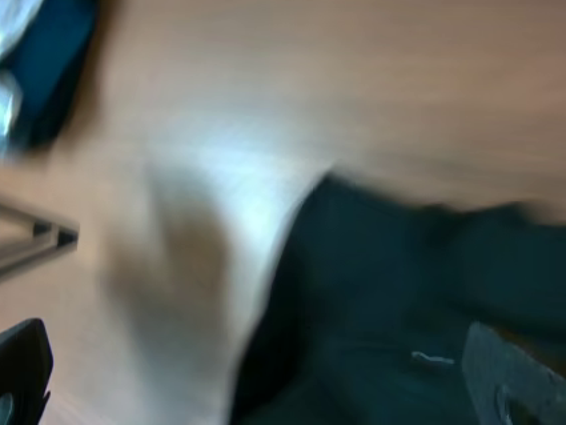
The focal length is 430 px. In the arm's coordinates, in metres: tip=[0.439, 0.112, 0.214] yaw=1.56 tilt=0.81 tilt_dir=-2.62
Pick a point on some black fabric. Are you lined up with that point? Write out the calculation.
Black fabric: pixel (396, 272)
Spot straight below the gripper: (423, 310)
Offset right in the image ≈ -0.015 m
Offset up in the image ≈ 0.025 m
Image right, in the arm's axes = (cos(yaw), sin(yaw)) = (cos(1.56), sin(1.56)) = (0.011, 1.000)
Image up, in the arm's axes = (-sin(yaw), cos(yaw)) = (-1.000, 0.011)
Move = offset right × image right + offset up × image up = -0.015 × (0.011, 1.000) + 0.025 × (-1.000, 0.011) = (-0.025, -0.015) m
New position = tip + move = (0.439, 0.112) + (-0.025, -0.015) = (0.414, 0.097) m
Length of the move = √((-0.025)² + (-0.015)²) = 0.029 m
Lined up (within 0.02 m)? 0.029 ≥ 0.02, so no
